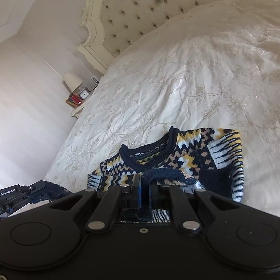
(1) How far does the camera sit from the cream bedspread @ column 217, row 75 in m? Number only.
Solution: 0.410
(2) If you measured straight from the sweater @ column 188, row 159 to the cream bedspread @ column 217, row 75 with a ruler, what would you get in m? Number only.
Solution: 0.288
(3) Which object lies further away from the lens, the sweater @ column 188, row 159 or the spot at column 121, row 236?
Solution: sweater @ column 188, row 159
